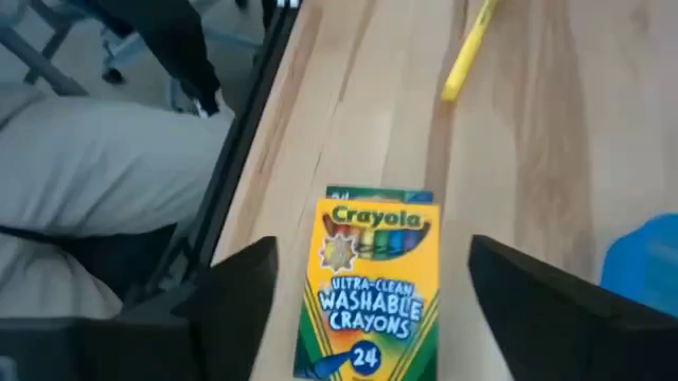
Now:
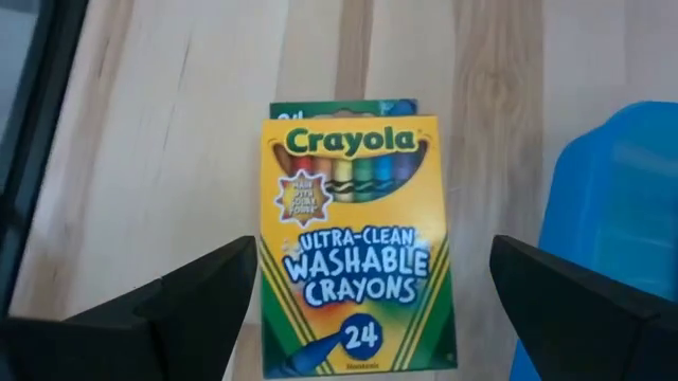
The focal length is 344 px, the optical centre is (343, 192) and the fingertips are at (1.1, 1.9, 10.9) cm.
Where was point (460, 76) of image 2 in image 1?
[521, 181]
